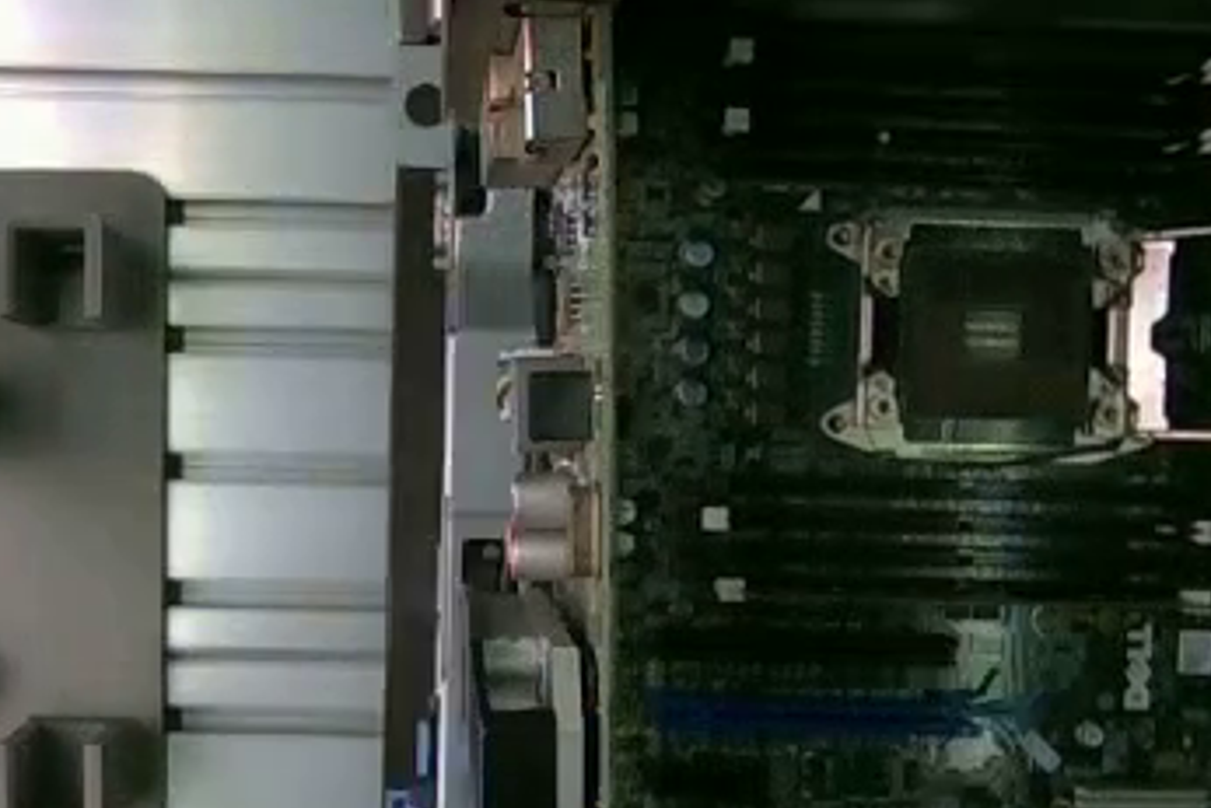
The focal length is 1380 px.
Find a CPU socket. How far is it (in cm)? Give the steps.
Pixel: (995, 316)
Opposite edges: (859, 335), (1125, 335)
Size in pixels = 1125 - 859 = 266 px
True size: about 8.0 cm
Distance from the camera = focal length * true size / size in pixels = 1380 * 8.0 / 266 = 41.5 cm
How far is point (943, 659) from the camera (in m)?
0.417
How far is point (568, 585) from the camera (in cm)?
15.8
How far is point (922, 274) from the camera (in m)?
0.414
